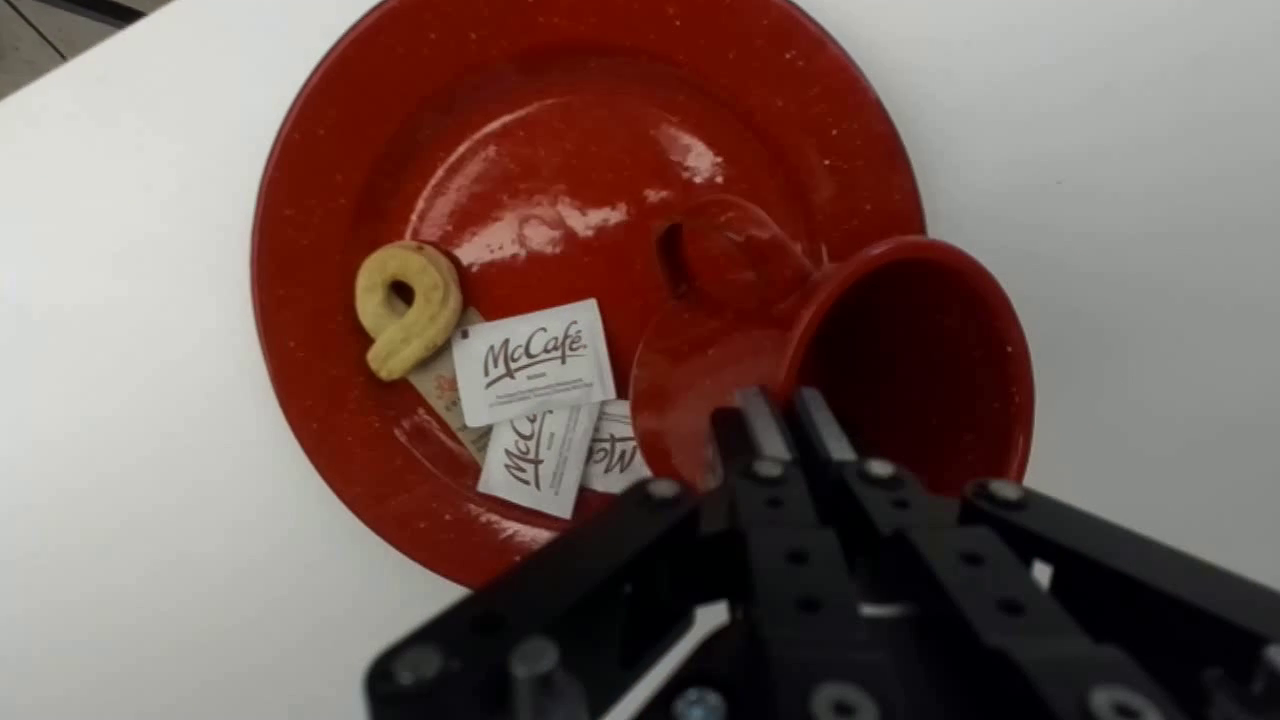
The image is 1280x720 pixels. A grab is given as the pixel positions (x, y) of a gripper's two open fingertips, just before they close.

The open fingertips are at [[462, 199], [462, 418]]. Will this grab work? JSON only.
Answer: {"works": false, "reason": "slips"}

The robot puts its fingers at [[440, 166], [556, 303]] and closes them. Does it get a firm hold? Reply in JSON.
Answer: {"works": false, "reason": "misses"}

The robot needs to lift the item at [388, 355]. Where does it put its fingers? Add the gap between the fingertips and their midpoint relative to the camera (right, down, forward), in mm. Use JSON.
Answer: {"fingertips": [[355, 230], [460, 372]], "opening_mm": 70, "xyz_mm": [-95, -25, 298]}

